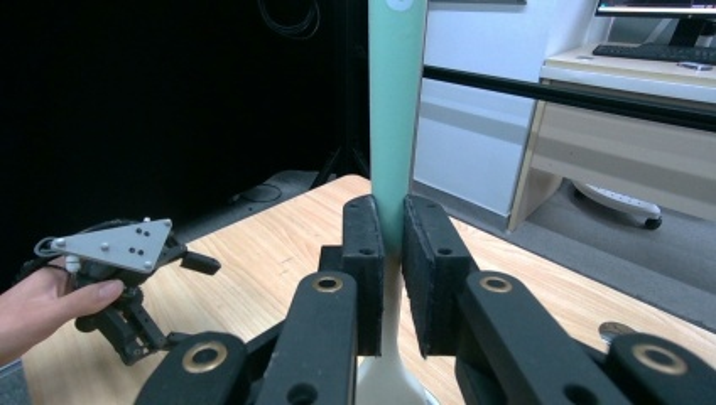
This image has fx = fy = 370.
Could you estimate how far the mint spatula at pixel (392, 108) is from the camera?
Somewhere near 0.086m.

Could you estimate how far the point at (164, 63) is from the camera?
Somewhere near 1.240m.

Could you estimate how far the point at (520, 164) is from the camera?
Somewhere near 1.507m.

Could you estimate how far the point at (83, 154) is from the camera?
Somewhere near 1.173m.

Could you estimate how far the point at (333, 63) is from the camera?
Somewhere near 1.751m.

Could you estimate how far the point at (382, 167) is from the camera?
Somewhere near 0.094m.

